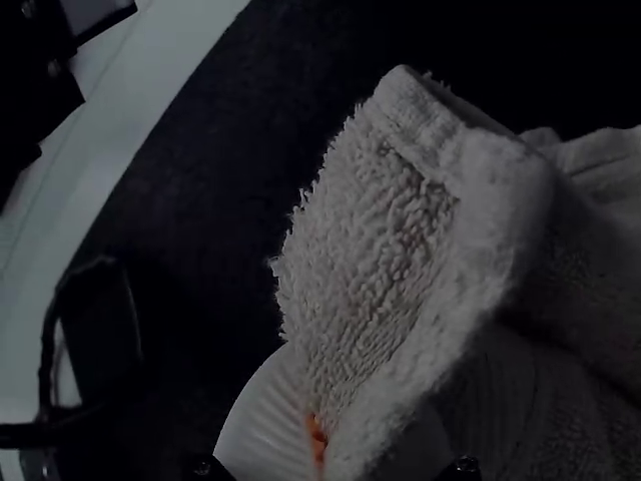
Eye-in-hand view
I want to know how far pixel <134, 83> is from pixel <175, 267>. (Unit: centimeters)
Around 20.0 cm.
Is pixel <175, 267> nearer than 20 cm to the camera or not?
no
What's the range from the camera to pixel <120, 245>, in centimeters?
Pixel <120, 245> sits about 36.9 cm away.
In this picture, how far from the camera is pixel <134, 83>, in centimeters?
Pixel <134, 83> sits about 42.7 cm away.
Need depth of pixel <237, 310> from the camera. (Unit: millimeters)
About 279 mm.
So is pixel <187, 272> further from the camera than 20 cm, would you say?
yes
